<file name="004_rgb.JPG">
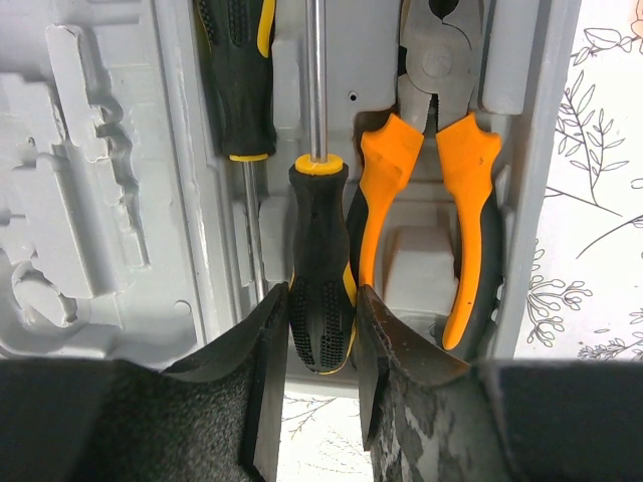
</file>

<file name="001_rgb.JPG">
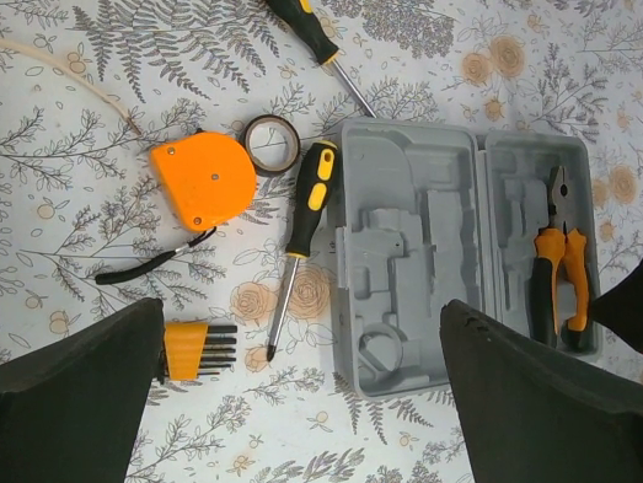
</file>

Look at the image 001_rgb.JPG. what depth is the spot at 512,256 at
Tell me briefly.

Its depth is about 40.6 cm.

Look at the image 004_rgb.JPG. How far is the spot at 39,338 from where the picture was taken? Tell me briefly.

About 20.5 cm from the camera.

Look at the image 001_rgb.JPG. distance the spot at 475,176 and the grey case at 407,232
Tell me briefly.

They're about 7.9 cm apart.

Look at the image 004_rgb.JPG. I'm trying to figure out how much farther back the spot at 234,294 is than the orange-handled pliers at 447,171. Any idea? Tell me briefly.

3.6 cm behind.

